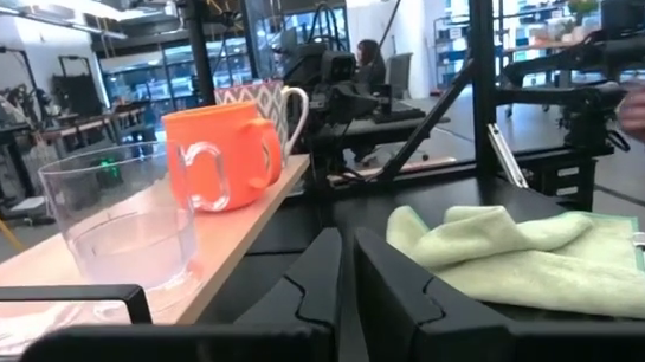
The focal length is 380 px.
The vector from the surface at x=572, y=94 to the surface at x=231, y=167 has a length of eighty-one centimetres.
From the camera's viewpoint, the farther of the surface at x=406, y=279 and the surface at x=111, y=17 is the surface at x=111, y=17.
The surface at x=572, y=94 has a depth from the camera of eighty-three centimetres.
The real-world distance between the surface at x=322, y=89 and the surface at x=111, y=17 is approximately four hundred ninety-six centimetres.
